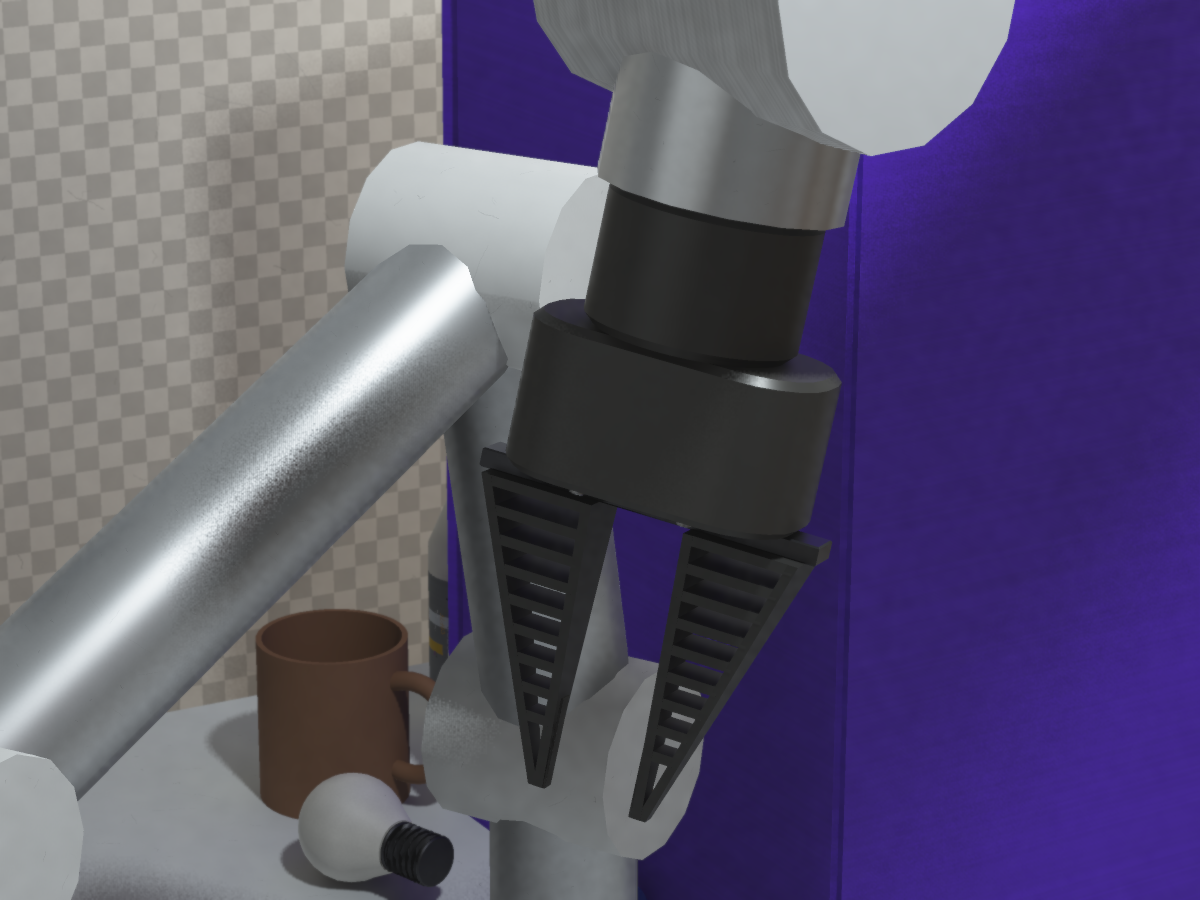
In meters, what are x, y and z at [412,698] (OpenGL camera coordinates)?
(-0.103, -0.137, -1.819)

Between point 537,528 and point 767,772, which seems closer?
point 537,528

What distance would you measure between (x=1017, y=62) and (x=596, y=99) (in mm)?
214

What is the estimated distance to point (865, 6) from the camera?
890 millimetres

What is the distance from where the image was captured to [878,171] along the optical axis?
1.30 metres

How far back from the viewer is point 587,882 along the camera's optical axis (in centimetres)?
126.7

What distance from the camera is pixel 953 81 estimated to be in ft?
3.02

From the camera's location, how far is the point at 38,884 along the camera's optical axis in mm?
1045

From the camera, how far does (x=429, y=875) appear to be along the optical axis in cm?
155.8

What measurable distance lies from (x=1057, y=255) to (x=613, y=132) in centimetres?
46.3

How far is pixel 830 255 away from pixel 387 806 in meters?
0.41

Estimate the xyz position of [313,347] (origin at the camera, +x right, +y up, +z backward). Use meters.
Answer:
(-0.098, 0.035, -1.128)

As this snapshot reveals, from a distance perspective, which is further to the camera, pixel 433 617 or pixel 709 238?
pixel 433 617

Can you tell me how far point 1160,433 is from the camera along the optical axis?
141.7 cm

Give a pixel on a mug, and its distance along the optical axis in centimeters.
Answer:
[333,703], 164.4 centimeters

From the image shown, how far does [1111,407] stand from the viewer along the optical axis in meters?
1.40

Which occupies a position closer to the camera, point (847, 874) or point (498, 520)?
point (498, 520)

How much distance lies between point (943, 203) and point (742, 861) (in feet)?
1.04
